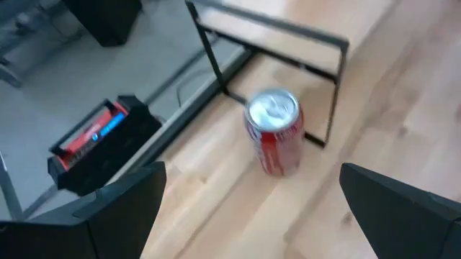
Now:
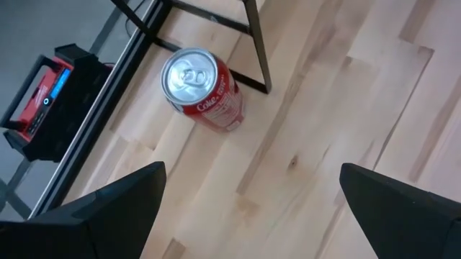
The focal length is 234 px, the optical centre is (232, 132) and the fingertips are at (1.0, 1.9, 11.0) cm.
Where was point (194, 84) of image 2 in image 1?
[275, 115]
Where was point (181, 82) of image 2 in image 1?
[264, 112]
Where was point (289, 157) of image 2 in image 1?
[342, 212]
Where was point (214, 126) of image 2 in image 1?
[275, 164]
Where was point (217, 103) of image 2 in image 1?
[292, 136]
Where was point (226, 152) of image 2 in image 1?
[276, 196]
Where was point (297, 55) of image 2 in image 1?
[353, 120]
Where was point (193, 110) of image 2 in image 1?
[270, 137]
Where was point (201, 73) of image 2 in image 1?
[283, 108]
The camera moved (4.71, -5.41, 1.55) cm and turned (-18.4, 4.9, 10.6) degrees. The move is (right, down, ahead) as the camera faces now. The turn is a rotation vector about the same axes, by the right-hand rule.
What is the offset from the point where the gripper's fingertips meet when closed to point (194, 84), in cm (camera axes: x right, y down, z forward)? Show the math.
Same point in image 1: (275, 115)
Lens distortion: small
Without the rotation = (275, 115) rotated by (18.4, -4.9, -10.6) degrees = (246, 29)
Disparity in y = 29 - 84 = -55 px
Pixels from centre = 29 - 132 = -103 px
Depth = (focal length * move down - pixels from centre * move ahead) / disparity = (234 * (-5.41) - (-103) * 1.55) / (-55) = (-1265.94 - (-159.65)) / (-55) = -1106.29 / (-55) = 20.1 cm
Right of the camera = (x - centre x) * depth / focal length = (194 - 232) * 20.1 / 234 = -3.3 cm
Down from the camera = (y - centre y) * depth / focal length = (84 - 132) * 20.1 / 234 = -4.1 cm
Offset = (right, down, depth) - fingertips = (-3.3, -4.1, 20.1) - (1.0, 1.9, 11.0) = (-4.3, -6.0, 9.1) cm
Between the fingers? no
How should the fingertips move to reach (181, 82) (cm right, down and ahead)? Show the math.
Same point in image 1: (264, 112)
Lens distortion: small
Without the rotation = (264, 112) rotated by (18.4, -4.9, -10.6) degrees = (234, 28)
Disparity in y = 28 - 82 = -54 px
Pixels from centre = 28 - 132 = -104 px
Depth = (focal length * move down - pixels from centre * move ahead) / disparity = (234 * (-5.41) - (-104) * 1.55) / (-54) = (-1265.94 - (-161.2)) / (-54) = -1104.74 / (-54) = 20.5 cm
Right of the camera = (x - centre x) * depth / focal length = (181 - 232) * 20.5 / 234 = -4.5 cm
Down from the camera = (y - centre y) * depth / focal length = (82 - 132) * 20.5 / 234 = -4.4 cm
Offset = (right, down, depth) - fingertips = (-4.5, -4.4, 20.5) - (1.0, 1.9, 11.0) = (-5.5, -6.3, 9.5) cm
Between the fingers? no
